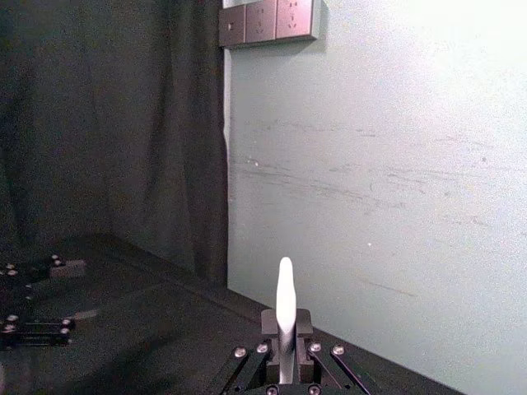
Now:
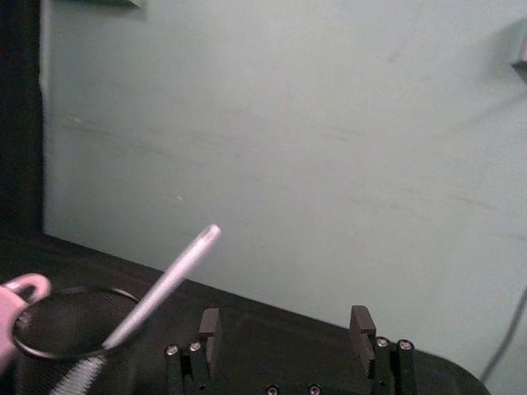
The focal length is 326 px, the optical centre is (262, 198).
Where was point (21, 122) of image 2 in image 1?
[210, 172]
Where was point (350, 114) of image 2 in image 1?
out of view
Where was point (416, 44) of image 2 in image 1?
out of view
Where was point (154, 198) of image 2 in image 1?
[340, 244]
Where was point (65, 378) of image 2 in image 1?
out of view
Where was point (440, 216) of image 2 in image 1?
out of view
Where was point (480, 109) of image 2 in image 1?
out of view
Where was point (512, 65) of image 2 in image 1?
out of view
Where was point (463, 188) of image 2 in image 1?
out of view
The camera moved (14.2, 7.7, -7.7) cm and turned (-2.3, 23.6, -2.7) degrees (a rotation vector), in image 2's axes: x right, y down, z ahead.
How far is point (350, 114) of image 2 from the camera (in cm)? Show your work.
In image 1: out of view, so can't triangulate
Depth by eye ≈ 71.4 cm
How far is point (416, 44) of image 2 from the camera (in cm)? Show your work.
In image 1: out of view, so can't triangulate
Depth by eye ≈ 66.1 cm
